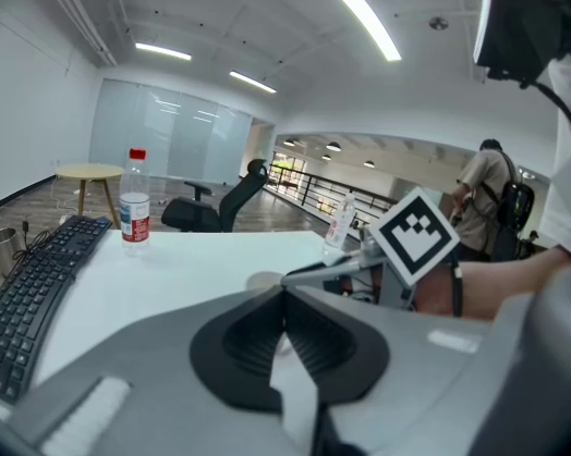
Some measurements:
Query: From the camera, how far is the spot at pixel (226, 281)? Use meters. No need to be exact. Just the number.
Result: 0.32
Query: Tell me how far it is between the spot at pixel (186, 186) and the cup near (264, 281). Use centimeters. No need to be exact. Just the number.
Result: 389
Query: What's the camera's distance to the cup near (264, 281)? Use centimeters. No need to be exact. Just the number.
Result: 22
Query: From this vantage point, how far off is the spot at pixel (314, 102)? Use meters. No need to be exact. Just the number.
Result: 3.35
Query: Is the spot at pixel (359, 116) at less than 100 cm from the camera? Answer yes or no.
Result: no
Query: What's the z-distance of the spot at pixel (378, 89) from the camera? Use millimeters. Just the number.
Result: 2189
